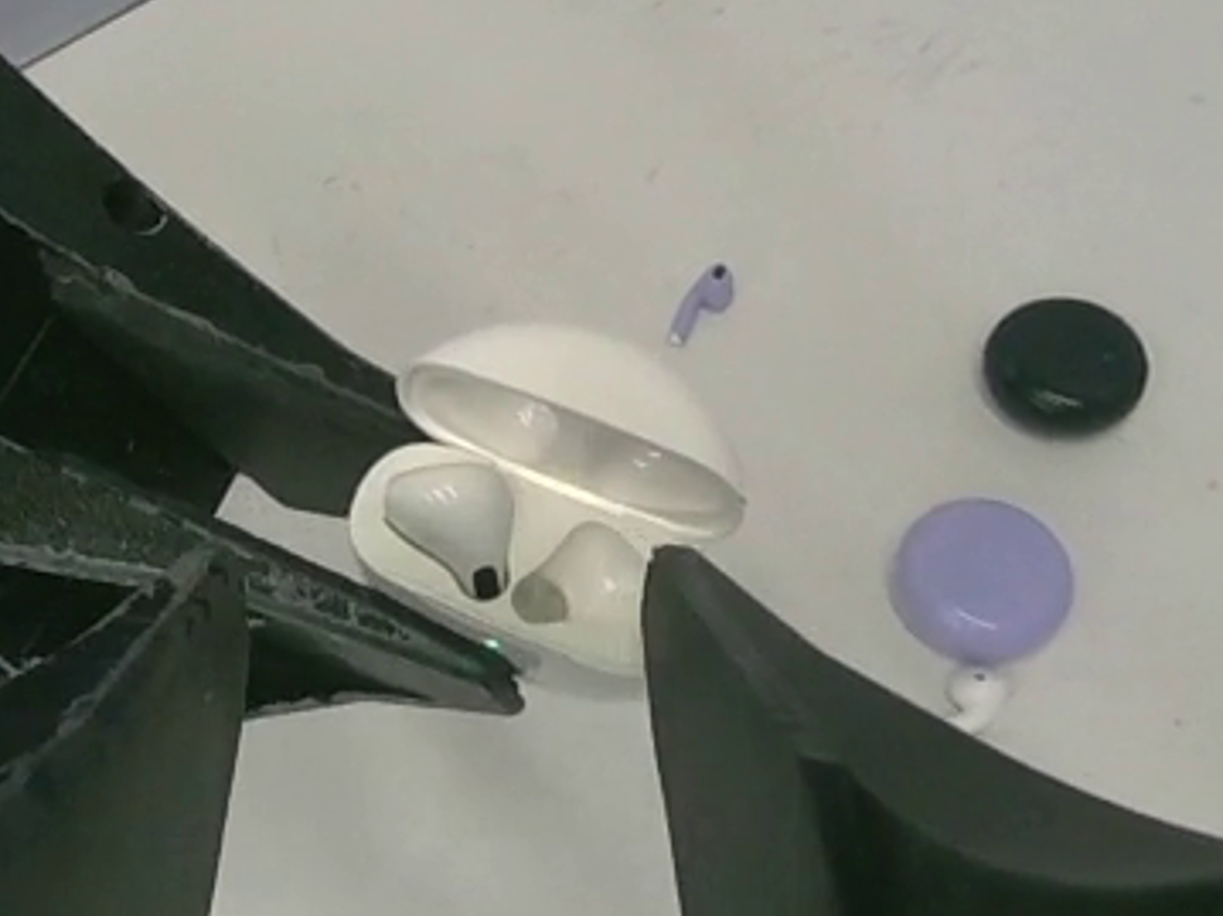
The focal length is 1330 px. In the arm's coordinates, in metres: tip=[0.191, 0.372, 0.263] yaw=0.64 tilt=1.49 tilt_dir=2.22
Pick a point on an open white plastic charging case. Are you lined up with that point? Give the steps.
Open white plastic charging case: at (539, 485)
Going straight down, the gripper lands at: (489, 697)
Offset right in the picture ~ 0.009 m
Offset up in the picture ~ 0.019 m
Picture right, in the arm's axes = (cos(yaw), sin(yaw)) = (cos(0.64), sin(0.64)) = (0.802, 0.597)
Picture up, in the arm's axes = (-sin(yaw), cos(yaw)) = (-0.597, 0.802)
Move = offset right * picture right + offset up * picture up = 0.009 * (0.802, 0.597) + 0.019 * (-0.597, 0.802) = (-0.004, 0.021) m
New position = tip + move = (0.191, 0.372) + (-0.004, 0.021) = (0.187, 0.393) m
Distance to move = sqrt((-0.004)**2 + 0.021**2) = 0.021 m
Lined up (within 0.02 m)? 0.021 >= 0.02, so no
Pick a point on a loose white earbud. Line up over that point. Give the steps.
Loose white earbud: at (972, 692)
Going straight down, the gripper lands at: (489, 697)
Offset right in the picture ~ 0.110 m
Offset up in the picture ~ 0.080 m
Picture right, in the arm's axes = (cos(yaw), sin(yaw)) = (cos(0.64), sin(0.64)) = (0.802, 0.597)
Picture up, in the arm's axes = (-sin(yaw), cos(yaw)) = (-0.597, 0.802)
Move = offset right * picture right + offset up * picture up = 0.110 * (0.802, 0.597) + 0.080 * (-0.597, 0.802) = (0.040, 0.130) m
New position = tip + move = (0.191, 0.372) + (0.040, 0.130) = (0.231, 0.502) m
Distance to move = sqrt(0.040**2 + 0.130**2) = 0.136 m
Already lined up (within 0.02 m)? 0.136 >= 0.02, so no
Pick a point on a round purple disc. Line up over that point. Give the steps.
Round purple disc: at (982, 573)
Going straight down, the gripper lands at: (489, 697)
Offset right in the picture ~ 0.117 m
Offset up in the picture ~ 0.111 m
Picture right, in the arm's axes = (cos(yaw), sin(yaw)) = (cos(0.64), sin(0.64)) = (0.802, 0.597)
Picture up, in the arm's axes = (-sin(yaw), cos(yaw)) = (-0.597, 0.802)
Move = offset right * picture right + offset up * picture up = 0.117 * (0.802, 0.597) + 0.111 * (-0.597, 0.802) = (0.028, 0.159) m
New position = tip + move = (0.191, 0.372) + (0.028, 0.159) = (0.219, 0.531) m
Distance to move = sqrt(0.028**2 + 0.159**2) = 0.161 m
Already lined up (within 0.02 m)? 0.161 >= 0.02, so no
